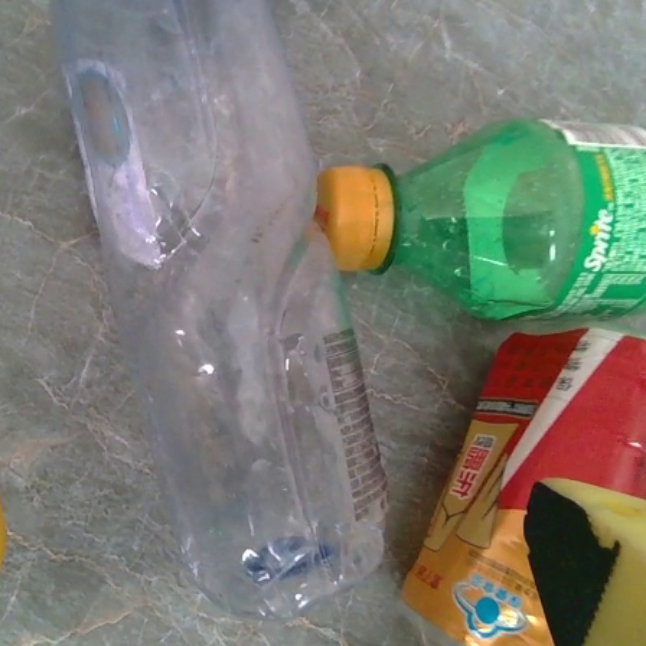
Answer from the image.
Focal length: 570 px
Direction to move the gripper sideways, toward the red snack pouch at [577, 446]: right.
From the camera's view, the hand is located, with respect to the green bottle at [532, 219], on the left.
Looking at the image, the red snack pouch at [577, 446] is positioned relative to the green bottle at [532, 219] in this vertical direction: down.
